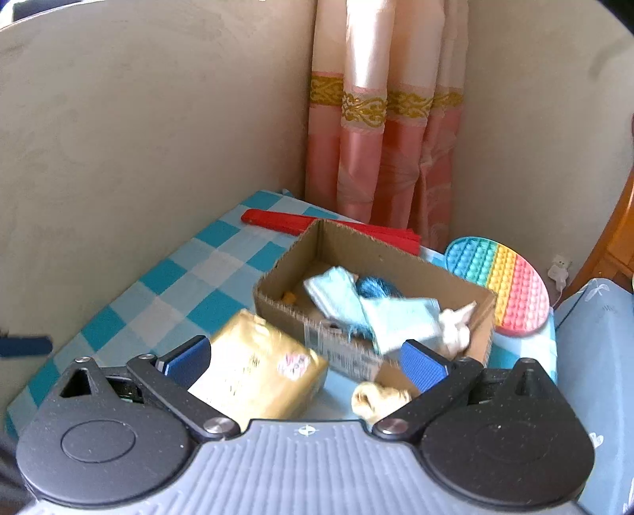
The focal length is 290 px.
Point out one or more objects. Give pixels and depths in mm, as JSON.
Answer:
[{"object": "cream cloth knot", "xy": [377, 396], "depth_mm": 235}, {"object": "gold tissue box", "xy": [254, 376], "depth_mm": 212}, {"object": "cardboard box", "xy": [285, 289], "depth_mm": 328}]

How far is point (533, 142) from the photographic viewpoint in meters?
0.684

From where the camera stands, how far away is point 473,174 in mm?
879

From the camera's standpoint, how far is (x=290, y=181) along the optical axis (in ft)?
2.031

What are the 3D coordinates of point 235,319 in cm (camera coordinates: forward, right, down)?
(25.3, -6.3, 4.1)

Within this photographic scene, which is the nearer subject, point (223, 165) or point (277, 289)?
point (277, 289)

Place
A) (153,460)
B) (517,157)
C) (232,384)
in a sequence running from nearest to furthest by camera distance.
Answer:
(153,460)
(232,384)
(517,157)

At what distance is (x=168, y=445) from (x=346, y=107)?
0.492 m

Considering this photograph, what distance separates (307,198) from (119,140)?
1.525 ft

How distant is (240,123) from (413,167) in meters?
0.345

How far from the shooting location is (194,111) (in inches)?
12.89

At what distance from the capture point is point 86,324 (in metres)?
0.299

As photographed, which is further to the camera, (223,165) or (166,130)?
(223,165)

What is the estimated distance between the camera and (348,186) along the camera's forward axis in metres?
0.511

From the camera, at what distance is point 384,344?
22.2 centimetres

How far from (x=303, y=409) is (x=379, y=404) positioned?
0.065 m

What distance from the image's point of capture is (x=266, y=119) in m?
0.461

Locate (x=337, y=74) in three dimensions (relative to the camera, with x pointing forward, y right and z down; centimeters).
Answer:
(45.4, 5.5, -36.4)
